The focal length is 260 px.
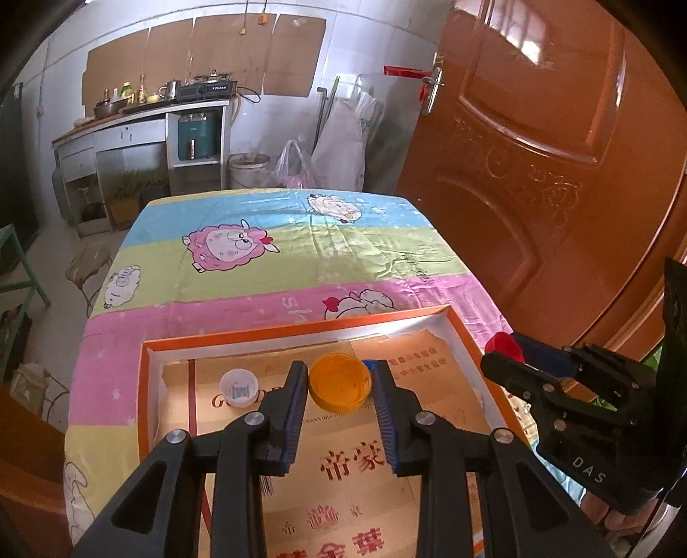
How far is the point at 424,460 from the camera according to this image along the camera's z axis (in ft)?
0.202

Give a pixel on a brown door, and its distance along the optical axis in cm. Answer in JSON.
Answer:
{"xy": [537, 171], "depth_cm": 42.1}

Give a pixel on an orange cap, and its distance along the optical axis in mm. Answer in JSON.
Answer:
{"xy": [338, 383], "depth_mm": 121}

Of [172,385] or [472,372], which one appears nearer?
[172,385]

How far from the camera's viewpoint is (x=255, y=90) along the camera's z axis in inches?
50.21

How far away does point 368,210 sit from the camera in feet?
1.502

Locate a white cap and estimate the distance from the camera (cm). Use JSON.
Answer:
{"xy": [238, 388], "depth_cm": 18.4}

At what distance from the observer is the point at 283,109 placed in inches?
56.60

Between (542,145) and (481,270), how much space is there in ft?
1.250

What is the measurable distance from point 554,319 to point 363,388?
566 millimetres

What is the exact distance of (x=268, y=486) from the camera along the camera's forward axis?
5.58 inches

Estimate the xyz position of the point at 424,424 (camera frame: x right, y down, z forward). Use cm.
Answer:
(2.5, 3.8, 7.1)

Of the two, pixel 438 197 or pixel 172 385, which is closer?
pixel 172 385

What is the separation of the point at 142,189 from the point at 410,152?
1.521m

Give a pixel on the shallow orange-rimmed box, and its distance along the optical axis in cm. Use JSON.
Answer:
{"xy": [266, 335], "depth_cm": 21.0}

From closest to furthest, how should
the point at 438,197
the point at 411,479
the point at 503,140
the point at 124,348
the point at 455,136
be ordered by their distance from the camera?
the point at 411,479, the point at 124,348, the point at 503,140, the point at 455,136, the point at 438,197

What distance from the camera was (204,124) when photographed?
1.083 m

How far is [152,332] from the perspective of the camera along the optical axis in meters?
0.209

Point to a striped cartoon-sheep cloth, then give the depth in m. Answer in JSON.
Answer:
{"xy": [279, 256], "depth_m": 0.321}

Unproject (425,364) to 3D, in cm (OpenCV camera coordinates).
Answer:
(8.3, 6.3, 24.5)

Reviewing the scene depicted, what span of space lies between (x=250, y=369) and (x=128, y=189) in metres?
1.772

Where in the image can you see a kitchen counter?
[141, 116]

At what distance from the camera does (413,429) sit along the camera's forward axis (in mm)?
72
